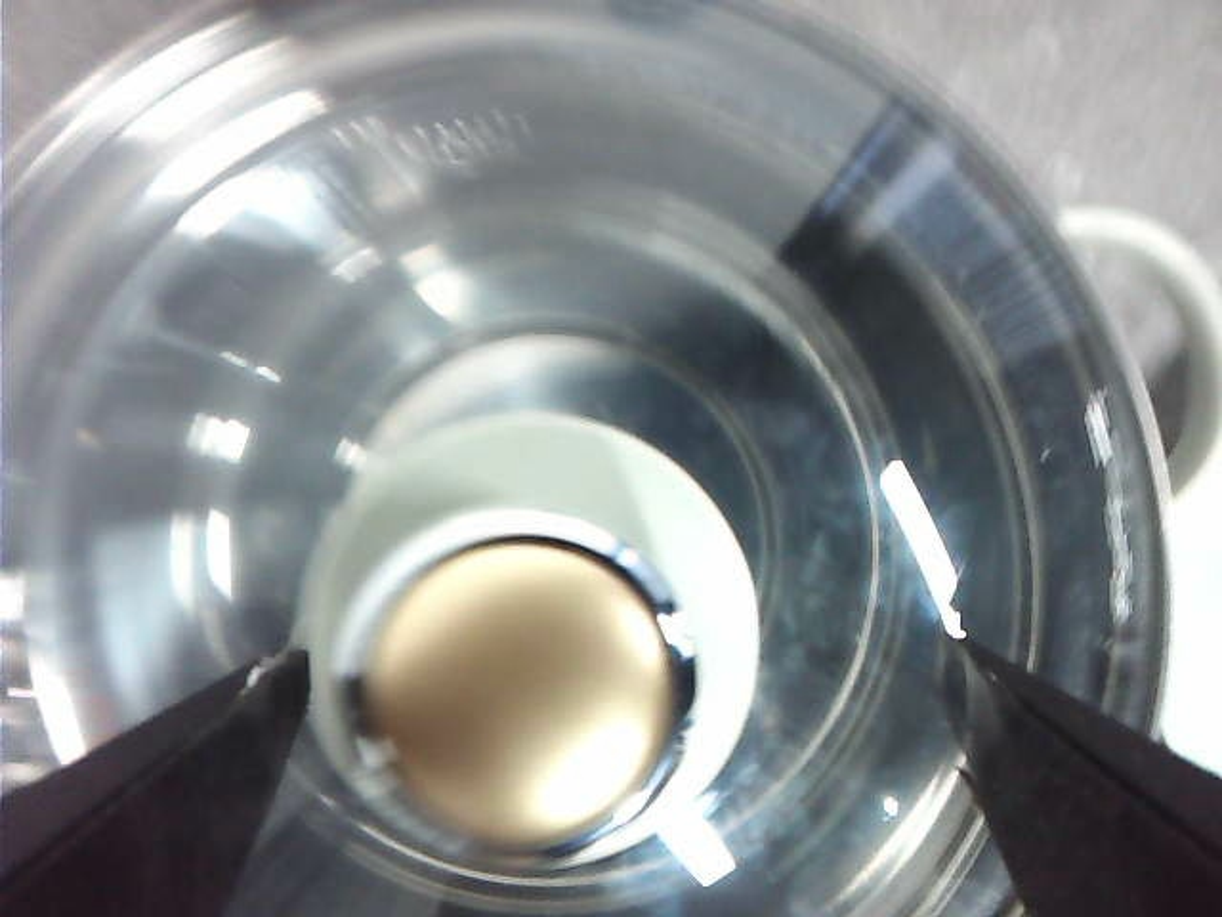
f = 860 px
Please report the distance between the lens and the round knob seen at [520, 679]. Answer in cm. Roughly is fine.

About 11 centimeters.

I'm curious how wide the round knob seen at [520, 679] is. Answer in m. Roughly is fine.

About 0.04 meters.

